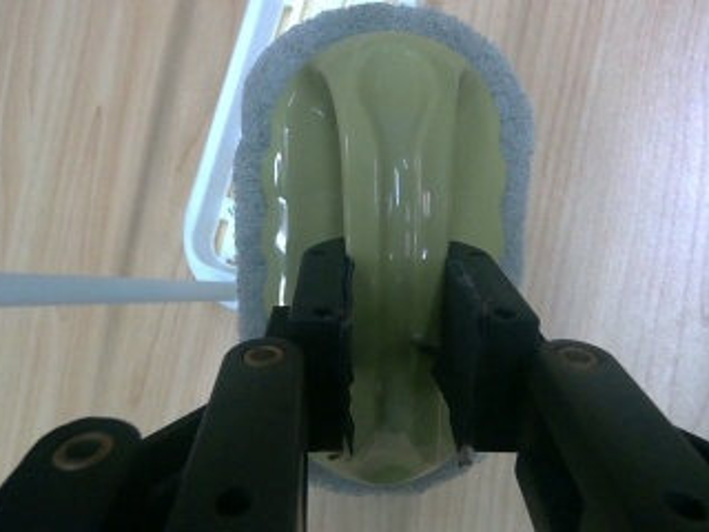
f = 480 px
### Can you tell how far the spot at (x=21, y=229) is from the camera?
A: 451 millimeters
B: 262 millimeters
B: 262 millimeters

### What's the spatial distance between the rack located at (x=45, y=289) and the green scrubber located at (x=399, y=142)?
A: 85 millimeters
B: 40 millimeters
A: 85 millimeters

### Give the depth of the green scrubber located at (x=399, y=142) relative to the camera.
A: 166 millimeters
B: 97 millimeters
B: 97 millimeters

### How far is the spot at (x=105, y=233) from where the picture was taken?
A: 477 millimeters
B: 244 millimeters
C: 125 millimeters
B: 244 millimeters

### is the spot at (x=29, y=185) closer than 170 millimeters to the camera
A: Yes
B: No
B: No

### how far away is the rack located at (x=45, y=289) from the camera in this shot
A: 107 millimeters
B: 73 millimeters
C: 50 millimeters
A: 107 millimeters

